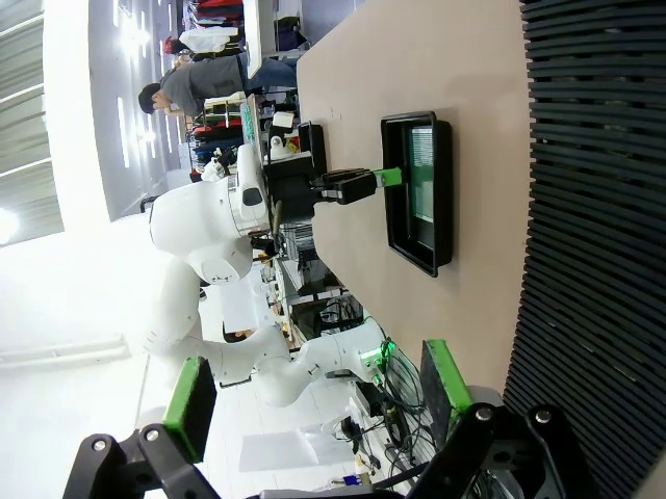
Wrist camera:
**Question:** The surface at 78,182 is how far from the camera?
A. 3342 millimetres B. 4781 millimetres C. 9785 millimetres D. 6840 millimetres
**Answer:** A. 3342 millimetres

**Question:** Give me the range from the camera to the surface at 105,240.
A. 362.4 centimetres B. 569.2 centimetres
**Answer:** A. 362.4 centimetres

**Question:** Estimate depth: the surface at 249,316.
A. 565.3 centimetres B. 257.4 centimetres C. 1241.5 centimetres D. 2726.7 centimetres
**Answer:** B. 257.4 centimetres

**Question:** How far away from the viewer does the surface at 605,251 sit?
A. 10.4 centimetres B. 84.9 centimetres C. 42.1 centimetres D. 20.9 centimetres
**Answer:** D. 20.9 centimetres

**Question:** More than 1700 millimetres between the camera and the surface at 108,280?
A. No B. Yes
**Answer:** B. Yes

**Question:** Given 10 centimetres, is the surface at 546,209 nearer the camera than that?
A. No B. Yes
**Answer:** A. No

